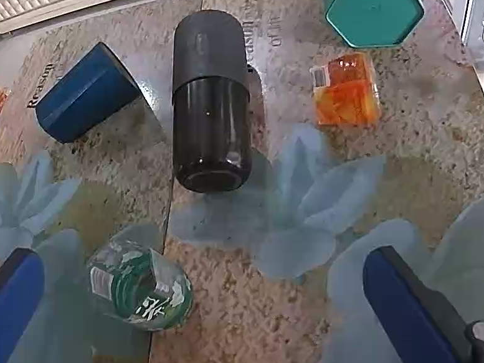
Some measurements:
Measured horizontally, which is nearer the right border of the photo: the orange packet at pixel 346,92 or the dark bottle at pixel 210,98?
the orange packet

Of the right or left border of the picture, which does the teal hexagonal box at pixel 374,5 sit nearer to?
right

Scanning the photo from the right edge inward, does the dark bottle at pixel 210,98 show up earlier than the orange packet at pixel 346,92?
no

